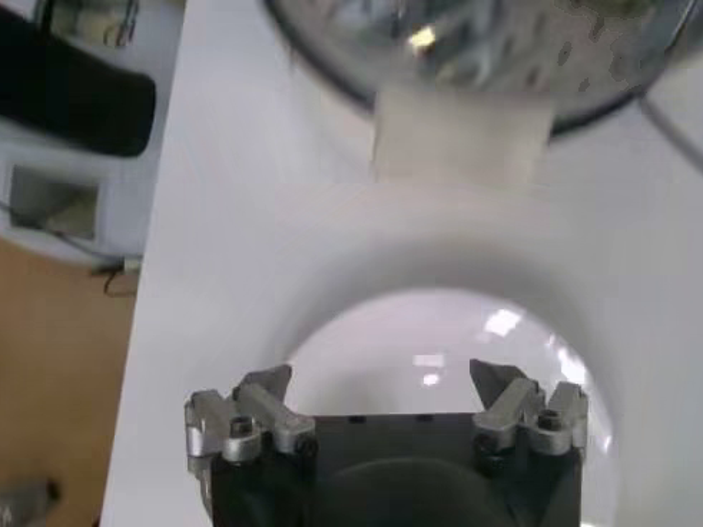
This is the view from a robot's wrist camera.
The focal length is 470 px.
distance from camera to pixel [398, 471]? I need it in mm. Roughly 134 mm.
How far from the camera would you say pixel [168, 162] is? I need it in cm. Roughly 43.1 cm.
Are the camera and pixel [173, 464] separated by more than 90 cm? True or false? False.
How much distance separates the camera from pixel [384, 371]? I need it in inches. Roughly 16.3 in.
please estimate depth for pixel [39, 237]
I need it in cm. Roughly 95.3 cm.
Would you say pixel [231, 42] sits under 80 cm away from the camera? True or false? True.
